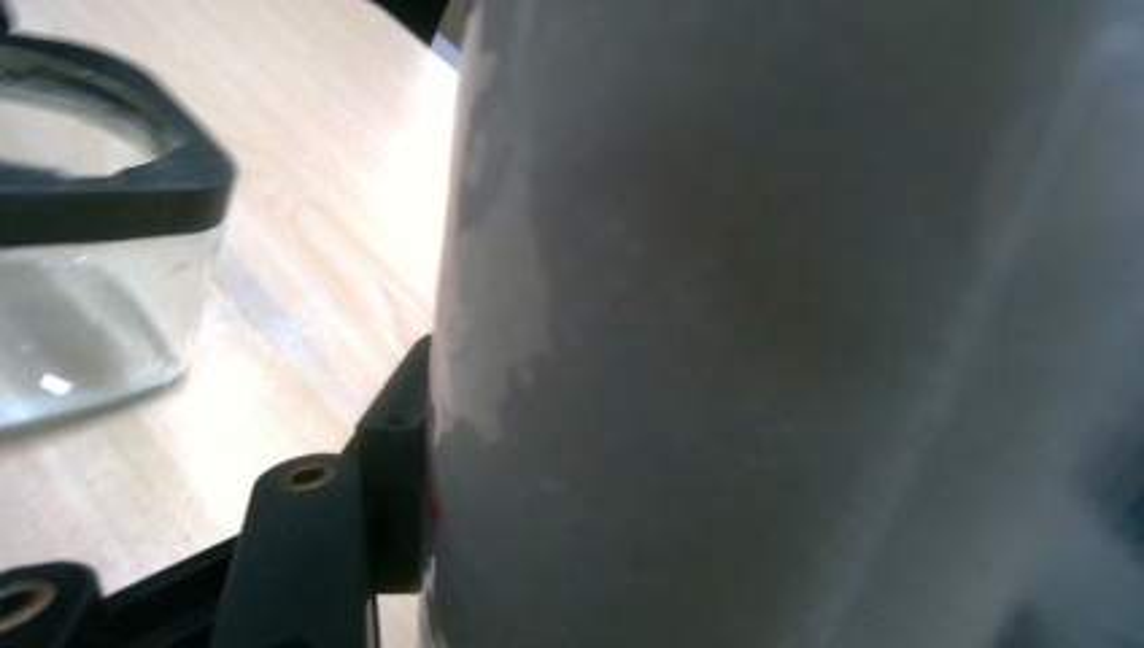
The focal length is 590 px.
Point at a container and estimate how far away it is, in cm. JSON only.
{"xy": [109, 236], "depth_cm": 14.3}
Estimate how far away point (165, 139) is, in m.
0.156
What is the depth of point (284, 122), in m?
0.357
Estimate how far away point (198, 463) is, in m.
0.183
